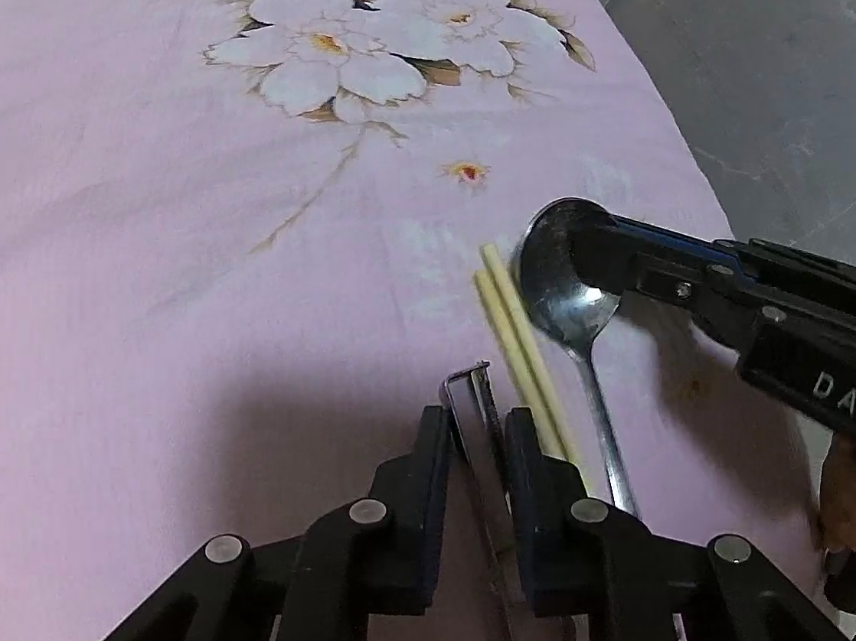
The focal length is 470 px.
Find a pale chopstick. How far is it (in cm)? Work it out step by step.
Pixel: (489, 253)
Endpoints: (487, 244), (579, 469)
Apparent size = sqrt((579 - 487)^2 + (469 - 244)^2) = 243 px
Actual size: about 7.6 cm
Depth = focal length * actual size / apparent size = 470 * 7.6 / 243 = 14.7 cm
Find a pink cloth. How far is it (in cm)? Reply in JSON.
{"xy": [170, 294], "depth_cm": 11.5}
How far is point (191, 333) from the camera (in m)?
0.113
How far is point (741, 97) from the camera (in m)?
0.586
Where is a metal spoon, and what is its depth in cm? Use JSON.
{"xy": [570, 311], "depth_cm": 14.6}
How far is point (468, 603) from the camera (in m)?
0.108
